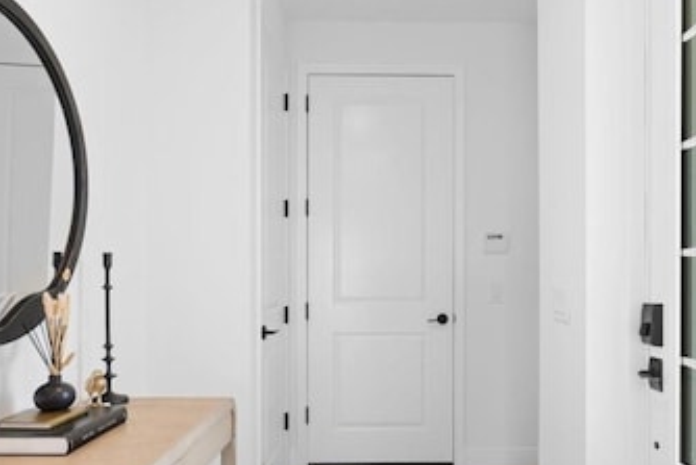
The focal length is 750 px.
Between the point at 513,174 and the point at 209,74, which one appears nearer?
the point at 209,74

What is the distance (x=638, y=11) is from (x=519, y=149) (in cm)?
212

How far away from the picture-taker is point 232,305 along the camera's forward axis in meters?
3.02

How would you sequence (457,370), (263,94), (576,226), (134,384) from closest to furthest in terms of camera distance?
(576,226) → (134,384) → (263,94) → (457,370)

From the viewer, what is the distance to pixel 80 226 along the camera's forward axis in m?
2.34

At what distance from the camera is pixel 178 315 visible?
3.03 m

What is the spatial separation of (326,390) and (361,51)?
1.98 meters

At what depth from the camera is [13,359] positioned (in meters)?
2.01

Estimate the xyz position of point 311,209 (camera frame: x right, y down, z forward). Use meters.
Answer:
(-0.21, -0.13, 4.36)

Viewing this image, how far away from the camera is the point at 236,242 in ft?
9.97

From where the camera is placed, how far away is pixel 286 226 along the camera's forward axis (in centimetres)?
422

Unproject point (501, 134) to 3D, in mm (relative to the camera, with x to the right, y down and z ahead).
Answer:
(907, -573, 4383)

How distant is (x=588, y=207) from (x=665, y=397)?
0.60 metres

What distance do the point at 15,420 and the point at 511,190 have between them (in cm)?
315

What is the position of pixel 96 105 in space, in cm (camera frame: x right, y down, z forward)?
(-85, -43, 261)

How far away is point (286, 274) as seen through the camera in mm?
4170

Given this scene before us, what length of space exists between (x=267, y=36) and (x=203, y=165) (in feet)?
2.93

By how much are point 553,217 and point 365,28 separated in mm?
2160

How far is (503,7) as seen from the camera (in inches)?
163

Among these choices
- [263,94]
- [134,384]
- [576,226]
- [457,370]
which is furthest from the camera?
[457,370]

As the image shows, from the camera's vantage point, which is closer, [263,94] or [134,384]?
[134,384]

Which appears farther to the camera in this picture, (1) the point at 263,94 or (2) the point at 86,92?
(1) the point at 263,94

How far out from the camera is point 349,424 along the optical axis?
170 inches
